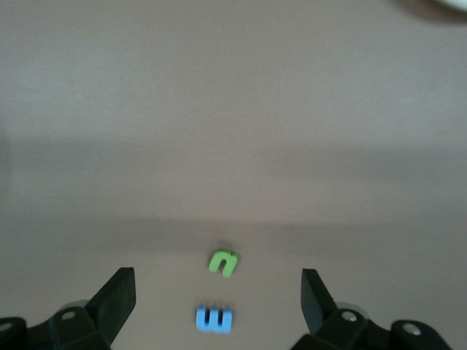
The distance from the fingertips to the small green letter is 114 millimeters.
